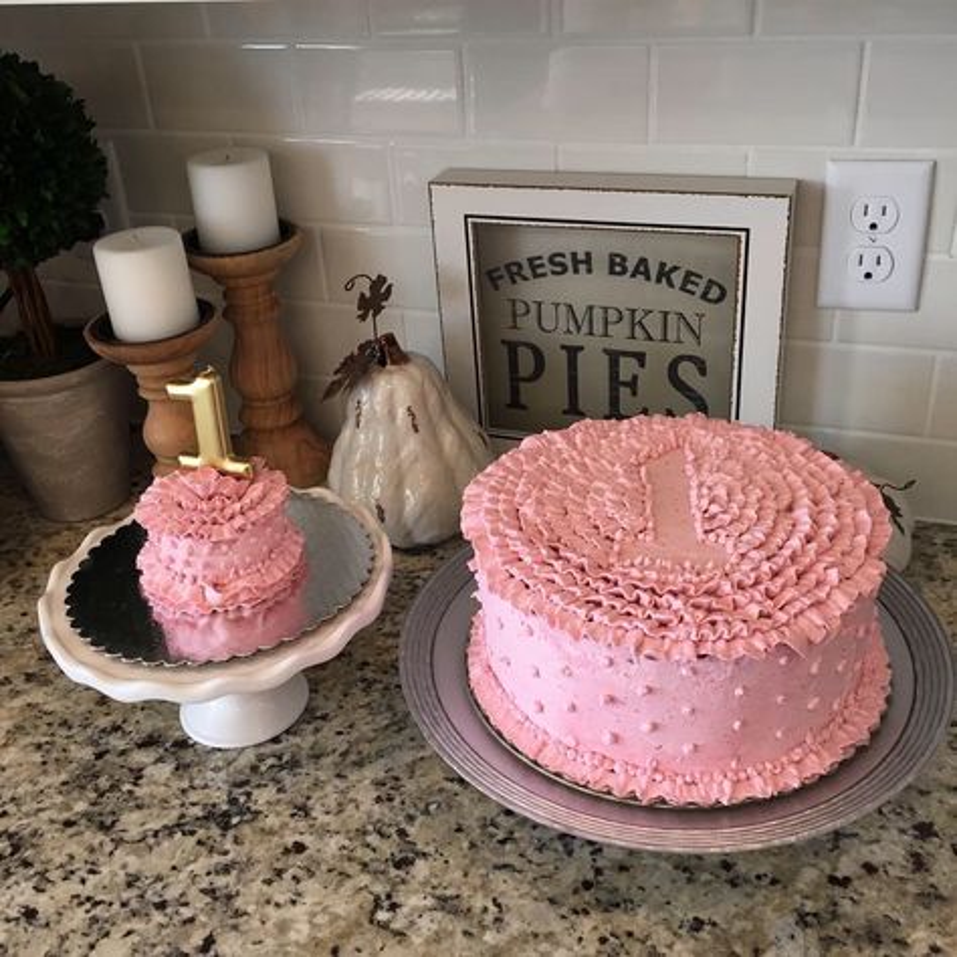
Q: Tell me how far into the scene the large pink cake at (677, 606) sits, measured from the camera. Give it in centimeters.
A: Maybe 95.3 centimeters.
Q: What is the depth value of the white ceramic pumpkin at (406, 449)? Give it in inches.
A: The white ceramic pumpkin at (406, 449) sits about 48.9 inches away.
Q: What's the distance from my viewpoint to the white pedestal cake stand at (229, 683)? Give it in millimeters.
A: 1034 millimeters, roughly.
